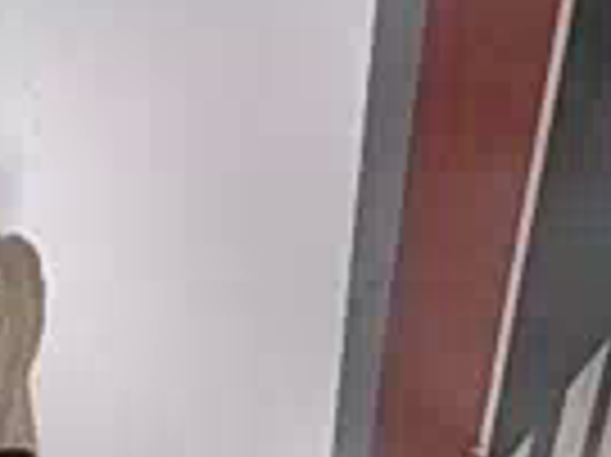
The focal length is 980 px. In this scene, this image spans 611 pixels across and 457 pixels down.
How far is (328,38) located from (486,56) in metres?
2.273

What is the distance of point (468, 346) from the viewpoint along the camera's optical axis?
3268mm

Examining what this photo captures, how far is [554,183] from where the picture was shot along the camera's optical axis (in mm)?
3468

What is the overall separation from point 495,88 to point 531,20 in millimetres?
243

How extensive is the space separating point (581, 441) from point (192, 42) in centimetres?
527.9

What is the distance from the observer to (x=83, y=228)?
1.216ft

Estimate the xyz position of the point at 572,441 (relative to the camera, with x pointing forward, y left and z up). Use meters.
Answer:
(5.052, -1.409, -1.119)

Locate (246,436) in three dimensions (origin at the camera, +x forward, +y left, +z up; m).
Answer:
(0.504, 0.028, -0.105)

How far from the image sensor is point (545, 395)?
14.092 feet

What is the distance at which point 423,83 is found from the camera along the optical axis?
2383 mm

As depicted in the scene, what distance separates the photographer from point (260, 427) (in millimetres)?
511

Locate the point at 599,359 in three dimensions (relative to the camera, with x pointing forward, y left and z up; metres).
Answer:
(5.024, -1.549, -0.690)

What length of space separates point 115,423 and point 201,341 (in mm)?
52

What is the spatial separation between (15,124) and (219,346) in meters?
0.162

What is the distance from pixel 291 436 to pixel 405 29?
1790 millimetres

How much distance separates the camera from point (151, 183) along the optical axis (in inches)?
15.20

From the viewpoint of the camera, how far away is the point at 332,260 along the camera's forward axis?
51.0cm

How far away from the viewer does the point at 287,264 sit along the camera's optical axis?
1.570 ft
